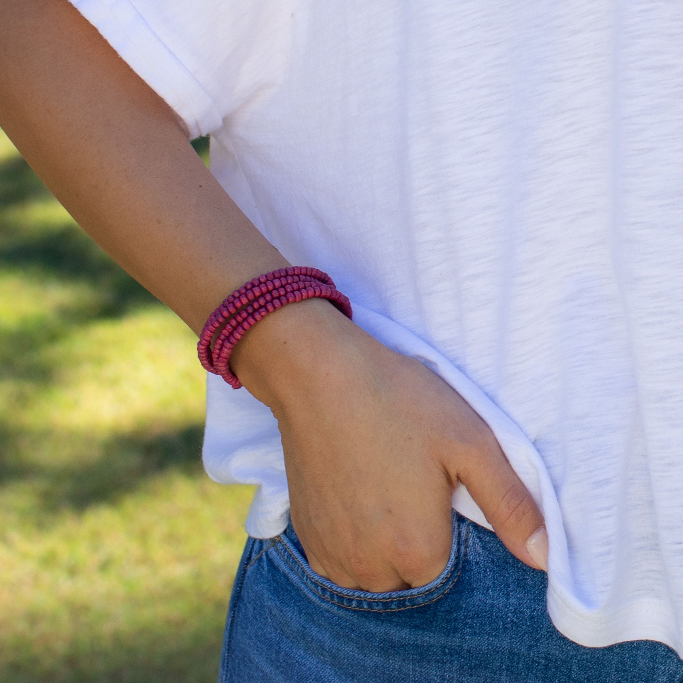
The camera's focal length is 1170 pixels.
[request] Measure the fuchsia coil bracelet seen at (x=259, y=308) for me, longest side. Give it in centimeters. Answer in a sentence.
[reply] It comes to about 6.3 centimeters.
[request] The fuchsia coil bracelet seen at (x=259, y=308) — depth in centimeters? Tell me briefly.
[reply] Estimated at 48.8 centimeters.
